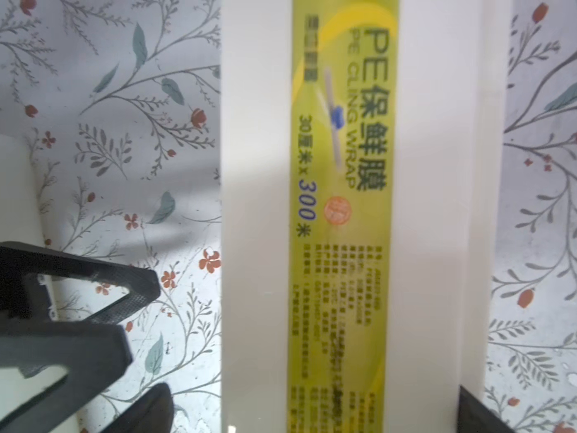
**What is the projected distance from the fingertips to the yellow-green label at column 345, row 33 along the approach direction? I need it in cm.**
3.2 cm.

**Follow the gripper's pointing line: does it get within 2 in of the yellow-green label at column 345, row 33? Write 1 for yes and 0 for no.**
0

